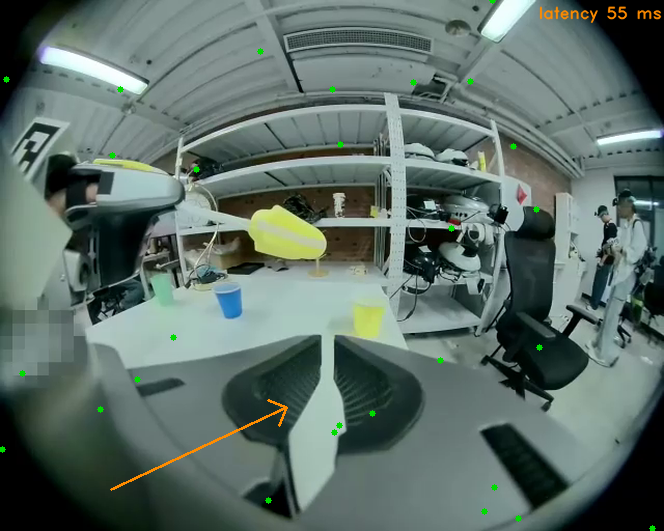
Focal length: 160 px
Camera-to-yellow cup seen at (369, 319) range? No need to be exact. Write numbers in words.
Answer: twenty-seven centimetres
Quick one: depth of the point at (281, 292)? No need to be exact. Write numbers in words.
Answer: fifty-one centimetres
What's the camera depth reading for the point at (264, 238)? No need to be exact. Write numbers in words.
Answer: sixteen centimetres
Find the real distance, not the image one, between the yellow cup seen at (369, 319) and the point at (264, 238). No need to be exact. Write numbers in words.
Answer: twenty-three centimetres
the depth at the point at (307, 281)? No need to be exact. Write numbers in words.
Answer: sixty-one centimetres
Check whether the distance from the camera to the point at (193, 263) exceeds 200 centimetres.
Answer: no
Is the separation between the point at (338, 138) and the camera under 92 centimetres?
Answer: no
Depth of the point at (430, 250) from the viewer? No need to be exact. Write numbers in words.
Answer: one hundred twelve centimetres
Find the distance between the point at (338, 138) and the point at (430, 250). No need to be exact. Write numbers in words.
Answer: one hundred thirty-four centimetres
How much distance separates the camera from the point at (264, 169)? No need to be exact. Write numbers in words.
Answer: ninety-nine centimetres
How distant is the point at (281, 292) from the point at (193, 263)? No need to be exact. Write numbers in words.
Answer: one hundred forty-four centimetres
